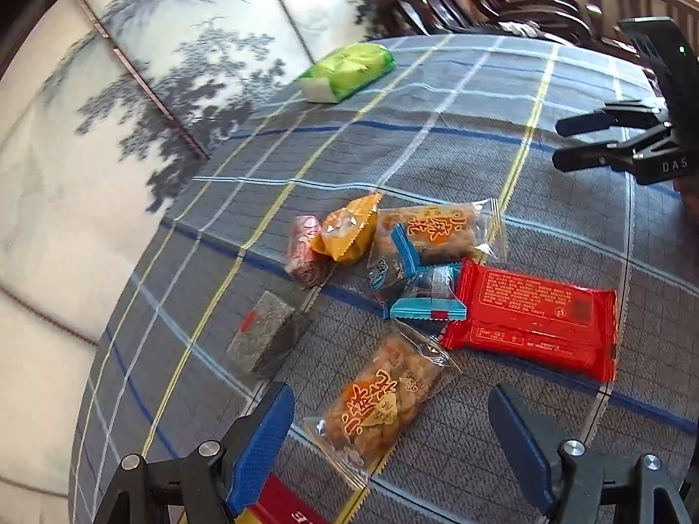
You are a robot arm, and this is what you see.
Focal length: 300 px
For someone opposite the camera, to bring the red flat pack closer to the orange pouch, should I say move it to your right or left?
right
Pulling the red flat pack toward the side edge of the photo it's farthest from: right or left?
left
